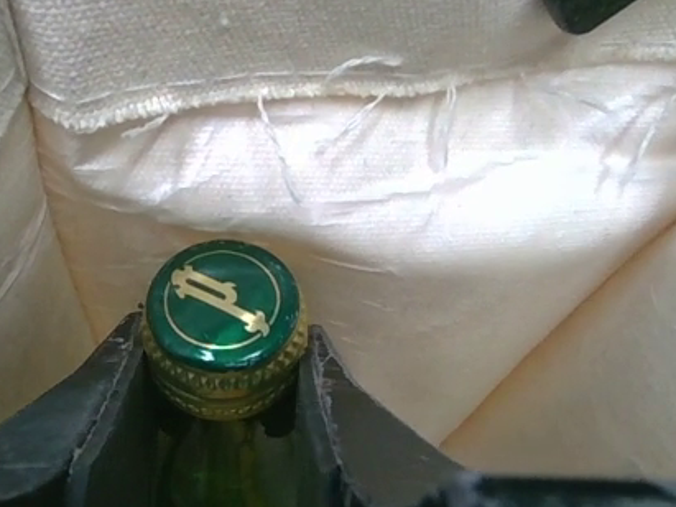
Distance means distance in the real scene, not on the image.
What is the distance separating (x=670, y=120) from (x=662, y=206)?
1.6cm

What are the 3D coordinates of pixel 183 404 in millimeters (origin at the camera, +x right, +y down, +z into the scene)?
(-21, 21, 95)

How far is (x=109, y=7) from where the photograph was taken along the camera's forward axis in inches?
3.51

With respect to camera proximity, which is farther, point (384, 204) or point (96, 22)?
point (384, 204)

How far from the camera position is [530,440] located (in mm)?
203

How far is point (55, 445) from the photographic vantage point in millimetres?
76

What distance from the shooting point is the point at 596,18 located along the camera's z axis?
0.109 metres

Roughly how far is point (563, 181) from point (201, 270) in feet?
0.213

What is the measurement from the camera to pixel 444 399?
18.1 centimetres

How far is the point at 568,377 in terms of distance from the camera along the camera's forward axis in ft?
0.594

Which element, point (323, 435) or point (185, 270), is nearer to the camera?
point (323, 435)

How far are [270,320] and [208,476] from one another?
27 millimetres

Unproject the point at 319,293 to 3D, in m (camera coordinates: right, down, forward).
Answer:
(-0.004, 0.008, 0.136)

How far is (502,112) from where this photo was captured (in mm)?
122

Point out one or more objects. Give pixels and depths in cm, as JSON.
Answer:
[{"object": "green bottle", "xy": [224, 308], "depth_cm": 11.0}]

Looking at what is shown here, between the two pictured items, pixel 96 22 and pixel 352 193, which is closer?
pixel 96 22

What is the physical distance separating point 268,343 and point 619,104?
0.074 m

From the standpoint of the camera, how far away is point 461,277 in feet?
0.443
